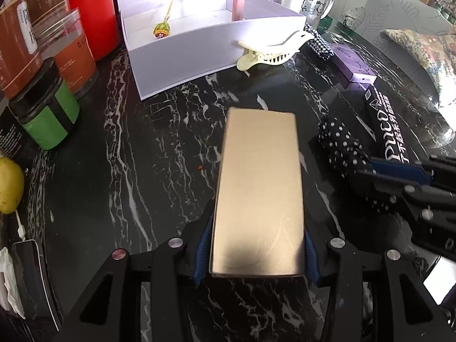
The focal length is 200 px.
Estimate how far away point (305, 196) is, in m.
0.140
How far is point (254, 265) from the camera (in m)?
0.076
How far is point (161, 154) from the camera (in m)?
0.145
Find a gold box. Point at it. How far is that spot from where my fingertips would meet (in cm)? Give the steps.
Where the fingertips would meet: at (254, 205), depth ≈ 13.1 cm
Gold box: at (258, 230), depth ≈ 8.5 cm
Forward = object depth − fingertip depth = 8.5 − 13.1 = -4.6 cm
Right of the fingertips ≈ 0.2 cm
Down from the fingertips ≈ 0.0 cm
Straight-line distance = √(forward² + right² + down²) = √((-4.6)² + 0.2² + 0.0²) = 4.6 cm
